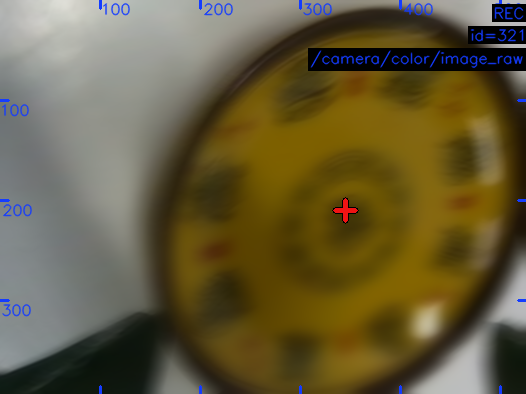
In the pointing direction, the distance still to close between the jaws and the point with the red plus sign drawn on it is 6.8 cm.
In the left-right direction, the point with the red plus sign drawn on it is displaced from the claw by 0.6 cm to the right.
